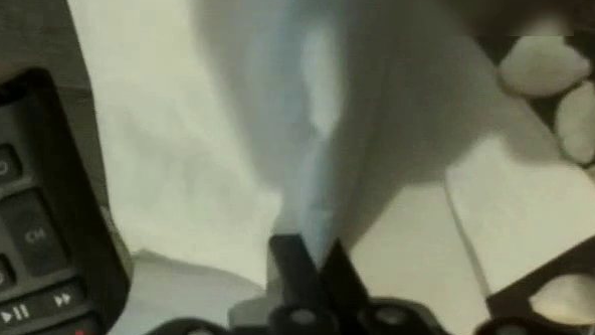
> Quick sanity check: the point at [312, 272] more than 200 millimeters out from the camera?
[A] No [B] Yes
[A]
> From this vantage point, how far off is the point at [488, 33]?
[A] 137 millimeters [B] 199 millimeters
[B]
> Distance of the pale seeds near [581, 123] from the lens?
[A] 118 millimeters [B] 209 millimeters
[B]
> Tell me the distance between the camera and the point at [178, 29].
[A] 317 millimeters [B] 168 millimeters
[B]
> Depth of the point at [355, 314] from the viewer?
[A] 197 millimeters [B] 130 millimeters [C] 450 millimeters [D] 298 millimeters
[B]
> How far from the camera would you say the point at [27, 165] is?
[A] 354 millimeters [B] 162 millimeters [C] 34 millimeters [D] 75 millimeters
[B]
